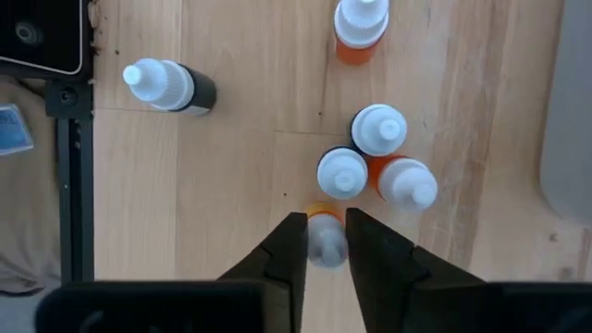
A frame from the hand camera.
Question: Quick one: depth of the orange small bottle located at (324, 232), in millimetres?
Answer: Close to 98 millimetres.

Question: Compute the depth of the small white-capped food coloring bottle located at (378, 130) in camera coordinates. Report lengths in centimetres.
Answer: 9.0 centimetres or so.

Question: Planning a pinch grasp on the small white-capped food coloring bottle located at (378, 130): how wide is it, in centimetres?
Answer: Best guess: 1.8 centimetres.

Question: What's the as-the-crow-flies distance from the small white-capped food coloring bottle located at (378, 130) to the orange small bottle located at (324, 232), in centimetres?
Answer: Approximately 3.7 centimetres.

